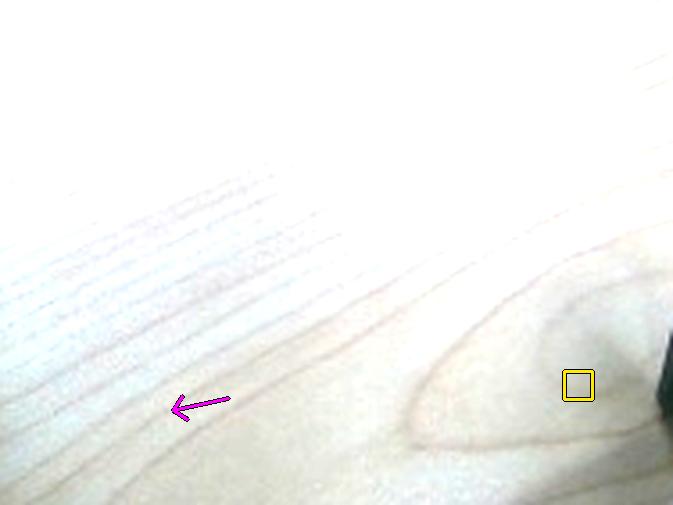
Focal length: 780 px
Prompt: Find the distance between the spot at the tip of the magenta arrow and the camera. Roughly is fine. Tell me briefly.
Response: About 9 cm from the camera.

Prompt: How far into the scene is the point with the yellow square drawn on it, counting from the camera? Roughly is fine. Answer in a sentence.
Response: The camera is 10 cm from the point with the yellow square drawn on it.

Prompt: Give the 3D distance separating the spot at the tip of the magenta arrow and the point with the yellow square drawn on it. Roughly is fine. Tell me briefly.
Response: Around 5 cm, point to point.

